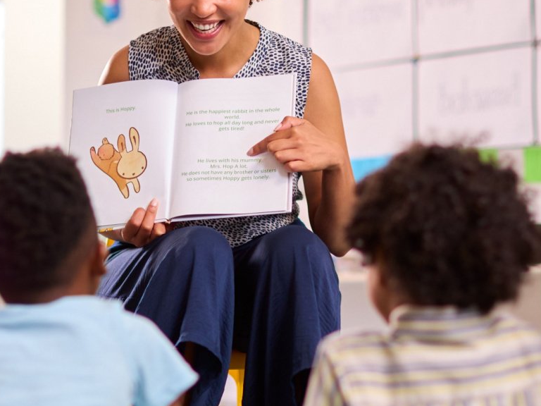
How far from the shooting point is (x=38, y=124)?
3.49 metres

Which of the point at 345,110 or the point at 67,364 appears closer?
the point at 67,364

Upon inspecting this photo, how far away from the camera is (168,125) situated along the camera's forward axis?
159 cm

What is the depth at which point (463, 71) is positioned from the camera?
2964 millimetres

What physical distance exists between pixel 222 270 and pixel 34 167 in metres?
0.42

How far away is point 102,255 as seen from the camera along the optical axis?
1.15 m

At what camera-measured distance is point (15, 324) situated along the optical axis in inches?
41.5

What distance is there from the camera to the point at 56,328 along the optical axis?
1.04 m

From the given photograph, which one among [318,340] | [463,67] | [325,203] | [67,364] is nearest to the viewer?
[67,364]

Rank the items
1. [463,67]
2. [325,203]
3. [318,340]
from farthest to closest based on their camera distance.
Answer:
1. [463,67]
2. [325,203]
3. [318,340]

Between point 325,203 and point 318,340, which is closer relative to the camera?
point 318,340

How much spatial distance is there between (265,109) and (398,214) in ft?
1.75

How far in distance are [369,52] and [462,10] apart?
0.31 m

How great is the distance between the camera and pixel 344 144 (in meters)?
1.76

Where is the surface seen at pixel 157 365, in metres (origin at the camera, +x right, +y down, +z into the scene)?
(-0.12, 0.17, 1.08)

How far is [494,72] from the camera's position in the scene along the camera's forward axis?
291 centimetres

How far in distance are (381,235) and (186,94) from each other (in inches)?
24.0

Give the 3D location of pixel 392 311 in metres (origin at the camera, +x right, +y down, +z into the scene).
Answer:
(0.13, 0.12, 1.09)

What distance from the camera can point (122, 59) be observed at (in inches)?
72.2

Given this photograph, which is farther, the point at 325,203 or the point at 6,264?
the point at 325,203

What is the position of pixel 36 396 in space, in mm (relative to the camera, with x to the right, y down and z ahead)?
(-236, 195, 1015)

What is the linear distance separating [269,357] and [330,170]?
0.33 meters

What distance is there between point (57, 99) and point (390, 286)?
98.8 inches
